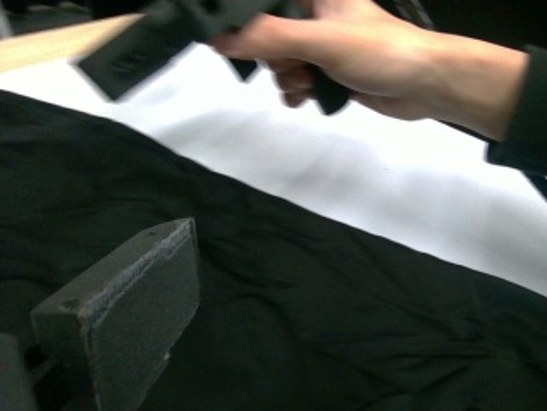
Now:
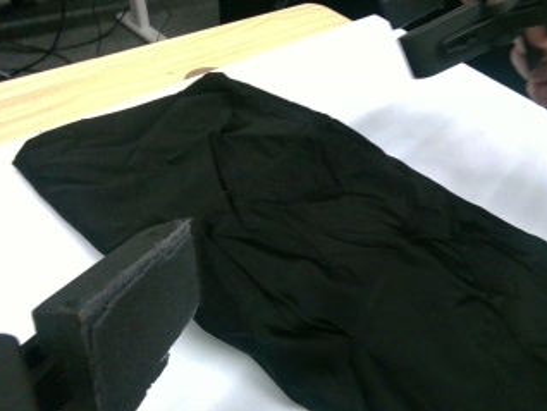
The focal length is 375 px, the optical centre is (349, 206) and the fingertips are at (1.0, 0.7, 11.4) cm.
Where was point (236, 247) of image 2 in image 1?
out of view
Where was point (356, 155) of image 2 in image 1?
[125, 157]
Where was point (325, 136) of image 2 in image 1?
[86, 139]
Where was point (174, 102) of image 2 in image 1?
out of view
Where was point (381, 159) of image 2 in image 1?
[157, 158]
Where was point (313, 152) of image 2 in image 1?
[67, 157]
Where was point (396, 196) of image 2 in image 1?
[174, 197]
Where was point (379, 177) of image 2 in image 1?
[154, 178]
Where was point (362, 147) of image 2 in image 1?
[134, 148]
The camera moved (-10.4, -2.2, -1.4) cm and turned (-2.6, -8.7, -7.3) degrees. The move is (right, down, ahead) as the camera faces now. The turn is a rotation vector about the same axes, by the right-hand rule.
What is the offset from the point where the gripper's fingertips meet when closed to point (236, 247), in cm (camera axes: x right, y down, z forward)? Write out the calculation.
Same point in image 1: out of view, so can't triangulate
Depth ≈ 20.8 cm
Right of the camera = (x − centre x) × depth / focal length = (236 − 349) × 20.8 / 375 = -6.3 cm
Down from the camera = (y − centre y) × depth / focal length = (247 − 206) × 20.8 / 375 = 2.3 cm
Offset = (right, down, depth) − fingertips = (-6.3, 2.3, 20.8) − (1.0, 0.7, 11.4) = (-7.3, 1.6, 9.4) cm
Is that point where the fingertips would close? no
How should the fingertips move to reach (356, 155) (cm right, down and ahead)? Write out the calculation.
Same point in image 1: (125, 157)
Lens distortion: small
Corrected for the turn = (125, 157) rotated by (2.6, 8.7, 7.3) degrees = (203, 121)
Shift in x = 203 − 356 = -153 px
Pixels from centre = 203 − 349 = -146 px
Depth = (focal length × move right − pixels from centre × move ahead) / shift = (375 × (-10.4) − (-146) × (-1.4)) / (-153) = (-3900 − 204.4) / (-153) = -4104.4 / (-153) = 26.8 cm
Right of the camera = (x − centre x) × depth / focal length = (356 − 349) × 26.8 / 375 = 0.5 cm
Down from the camera = (y − centre y) × depth / focal length = (155 − 206) × 26.8 / 375 = -3.6 cm
Offset = (right, down, depth) − fingertips = (0.5, -3.6, 26.8) − (1.0, 0.7, 11.4) = (-0.5, -4.3, 15.4) cm
Is that point where the fingertips would close? no
